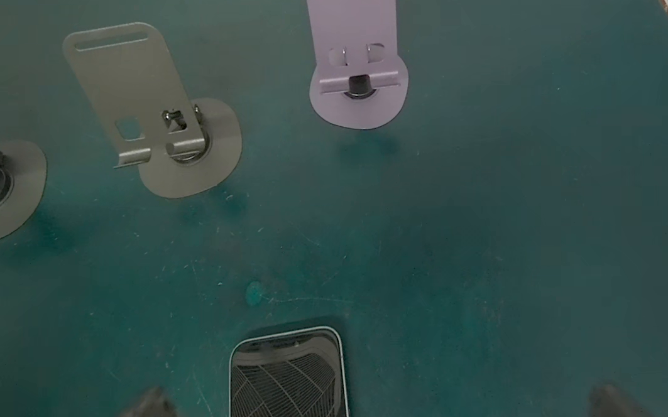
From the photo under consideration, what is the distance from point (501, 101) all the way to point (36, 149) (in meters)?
0.383

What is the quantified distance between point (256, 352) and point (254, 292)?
0.038 metres

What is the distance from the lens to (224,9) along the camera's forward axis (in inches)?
15.91

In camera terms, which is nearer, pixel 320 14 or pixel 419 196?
pixel 320 14

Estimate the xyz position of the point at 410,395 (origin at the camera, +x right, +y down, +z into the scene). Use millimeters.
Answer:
(50, 108, 271)

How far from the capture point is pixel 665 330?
0.859 feet

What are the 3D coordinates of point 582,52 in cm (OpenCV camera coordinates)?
(21.9, -12.8, 34.2)

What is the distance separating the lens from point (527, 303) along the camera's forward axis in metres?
0.279

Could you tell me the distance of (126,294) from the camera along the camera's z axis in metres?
0.318

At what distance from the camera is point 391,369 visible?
0.278 meters

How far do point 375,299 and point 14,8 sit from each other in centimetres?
43.7

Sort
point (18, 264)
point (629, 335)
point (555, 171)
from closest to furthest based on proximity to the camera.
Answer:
point (629, 335), point (555, 171), point (18, 264)

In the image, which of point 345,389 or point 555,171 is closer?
point 345,389

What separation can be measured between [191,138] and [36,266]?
0.146m

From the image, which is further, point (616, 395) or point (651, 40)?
point (651, 40)

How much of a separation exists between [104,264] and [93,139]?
10.4 cm

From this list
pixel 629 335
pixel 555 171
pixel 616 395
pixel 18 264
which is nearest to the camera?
pixel 616 395

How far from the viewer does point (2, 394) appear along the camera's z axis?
30.5 cm

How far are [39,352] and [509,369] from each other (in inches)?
12.06

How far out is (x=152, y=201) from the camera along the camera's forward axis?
1.118ft

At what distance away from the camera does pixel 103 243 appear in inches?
13.12

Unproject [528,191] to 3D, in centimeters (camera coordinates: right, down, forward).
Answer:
(14.7, -1.2, 30.5)

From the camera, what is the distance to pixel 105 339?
12.14 inches
